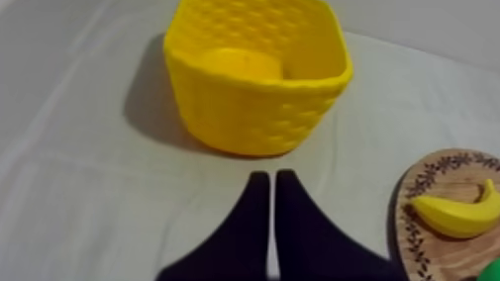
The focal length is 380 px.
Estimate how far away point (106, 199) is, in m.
0.337
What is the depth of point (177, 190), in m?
0.365
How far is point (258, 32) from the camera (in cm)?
54.1
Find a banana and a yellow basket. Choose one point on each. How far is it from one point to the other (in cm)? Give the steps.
Banana: pixel (459, 220), depth ≈ 36.3 cm
Yellow basket: pixel (258, 61), depth ≈ 54.9 cm
Difference in the image plane ≈ 28.9 cm
Depth difference = 54.9 − 36.3 = 18.6 cm
Total distance = √(difference in the image plane² + depth difference²) = √(28.9² + 18.6²) = 34.4 cm
